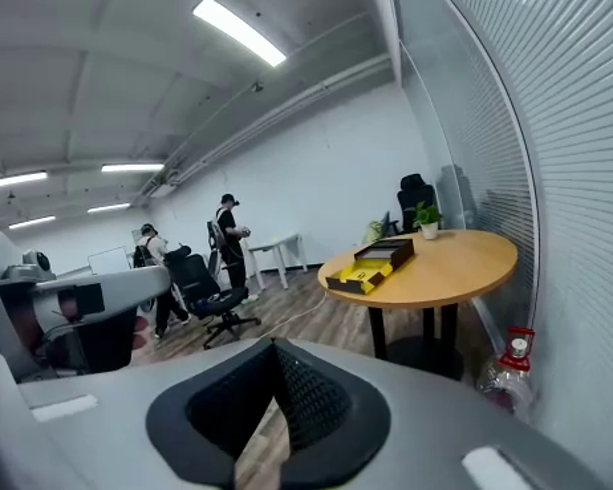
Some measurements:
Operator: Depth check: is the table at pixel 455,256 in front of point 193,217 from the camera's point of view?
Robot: Yes
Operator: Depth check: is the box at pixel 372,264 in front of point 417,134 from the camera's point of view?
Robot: Yes
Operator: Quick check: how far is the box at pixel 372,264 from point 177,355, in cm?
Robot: 216.7 cm
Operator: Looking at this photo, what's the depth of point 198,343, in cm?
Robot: 195.0 cm
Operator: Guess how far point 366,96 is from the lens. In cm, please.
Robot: 272.7 cm
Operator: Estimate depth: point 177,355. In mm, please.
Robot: 1744 mm
